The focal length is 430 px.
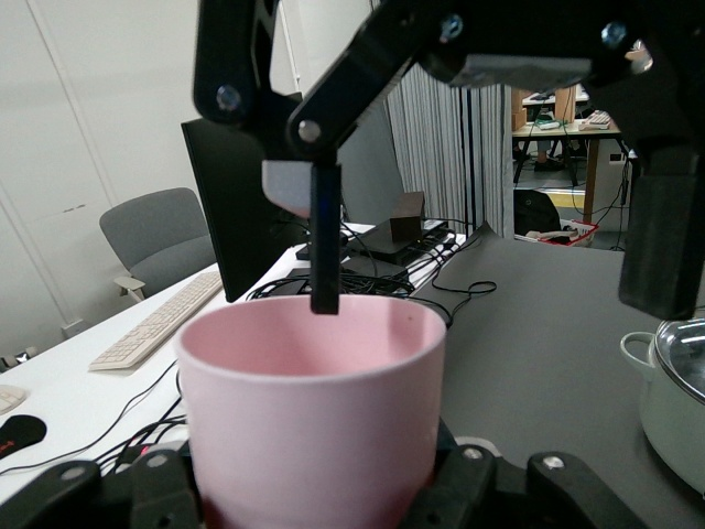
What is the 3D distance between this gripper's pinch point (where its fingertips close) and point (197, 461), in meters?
0.074

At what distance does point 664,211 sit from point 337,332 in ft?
0.357

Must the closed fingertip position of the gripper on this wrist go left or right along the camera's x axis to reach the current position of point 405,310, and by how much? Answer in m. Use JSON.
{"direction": "right", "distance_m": 0.024}

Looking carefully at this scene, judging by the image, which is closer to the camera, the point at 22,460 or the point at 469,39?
the point at 469,39

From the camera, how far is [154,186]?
2278 millimetres

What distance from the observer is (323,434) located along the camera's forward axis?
0.262 feet

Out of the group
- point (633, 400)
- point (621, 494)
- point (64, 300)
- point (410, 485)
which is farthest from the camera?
point (64, 300)

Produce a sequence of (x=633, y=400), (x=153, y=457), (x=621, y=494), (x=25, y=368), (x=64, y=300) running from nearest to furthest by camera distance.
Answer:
(x=153, y=457) → (x=621, y=494) → (x=633, y=400) → (x=25, y=368) → (x=64, y=300)

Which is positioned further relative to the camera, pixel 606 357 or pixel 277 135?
pixel 606 357

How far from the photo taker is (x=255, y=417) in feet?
0.262

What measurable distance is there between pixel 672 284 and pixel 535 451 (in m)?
0.507

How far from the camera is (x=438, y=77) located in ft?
0.399

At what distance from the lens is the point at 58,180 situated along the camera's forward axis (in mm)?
1938

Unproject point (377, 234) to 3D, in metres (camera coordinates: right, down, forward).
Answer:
(0.061, -0.100, 1.231)

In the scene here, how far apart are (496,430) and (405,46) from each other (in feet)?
1.963

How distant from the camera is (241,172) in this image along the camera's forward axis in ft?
2.600

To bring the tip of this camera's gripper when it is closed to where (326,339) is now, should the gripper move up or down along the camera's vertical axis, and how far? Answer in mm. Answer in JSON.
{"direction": "up", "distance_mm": 41}

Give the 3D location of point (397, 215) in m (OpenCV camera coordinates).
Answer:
(0.110, -0.144, 1.150)

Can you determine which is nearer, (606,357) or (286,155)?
(286,155)

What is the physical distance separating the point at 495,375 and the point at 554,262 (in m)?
0.437

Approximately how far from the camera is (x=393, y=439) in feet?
0.284

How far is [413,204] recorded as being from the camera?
1213 millimetres

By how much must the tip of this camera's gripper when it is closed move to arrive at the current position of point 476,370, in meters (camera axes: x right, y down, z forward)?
(0.213, 0.109, 0.554)

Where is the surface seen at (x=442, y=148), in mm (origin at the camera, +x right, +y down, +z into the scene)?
(479, -673, 2372)

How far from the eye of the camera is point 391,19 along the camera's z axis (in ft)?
0.348

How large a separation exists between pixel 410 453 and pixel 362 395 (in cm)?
2.3

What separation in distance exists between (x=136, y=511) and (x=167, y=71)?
2.590 metres
